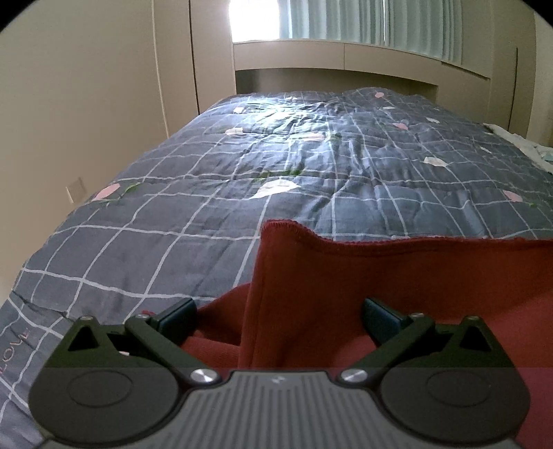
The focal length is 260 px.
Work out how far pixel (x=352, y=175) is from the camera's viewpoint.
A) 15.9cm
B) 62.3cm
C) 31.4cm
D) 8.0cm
C)
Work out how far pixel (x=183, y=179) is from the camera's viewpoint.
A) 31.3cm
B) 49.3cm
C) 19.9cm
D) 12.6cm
A)
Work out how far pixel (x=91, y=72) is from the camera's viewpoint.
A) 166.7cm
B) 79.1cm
B)
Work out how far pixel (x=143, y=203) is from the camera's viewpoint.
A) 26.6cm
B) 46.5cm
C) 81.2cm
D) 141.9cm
A)
